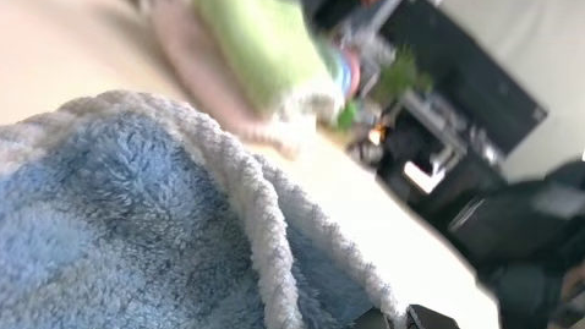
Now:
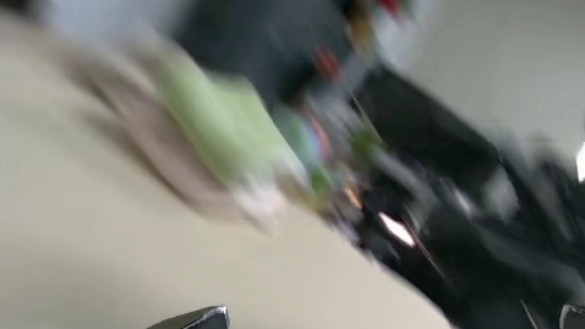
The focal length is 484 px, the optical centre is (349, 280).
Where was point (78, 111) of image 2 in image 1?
[97, 3]
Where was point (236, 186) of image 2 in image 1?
[268, 108]
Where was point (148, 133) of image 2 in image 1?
[175, 38]
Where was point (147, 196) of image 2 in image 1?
hidden
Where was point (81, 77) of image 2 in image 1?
out of view
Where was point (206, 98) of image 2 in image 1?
[243, 2]
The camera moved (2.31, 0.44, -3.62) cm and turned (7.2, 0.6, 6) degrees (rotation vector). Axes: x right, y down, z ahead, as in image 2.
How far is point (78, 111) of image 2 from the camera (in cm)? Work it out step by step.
In image 1: (97, 3)
Lens distortion: too large to triangulate
Depth by eye ≈ 45.3 cm
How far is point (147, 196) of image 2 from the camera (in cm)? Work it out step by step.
In image 1: hidden, so can't triangulate
Depth by eye ≈ 40.4 cm
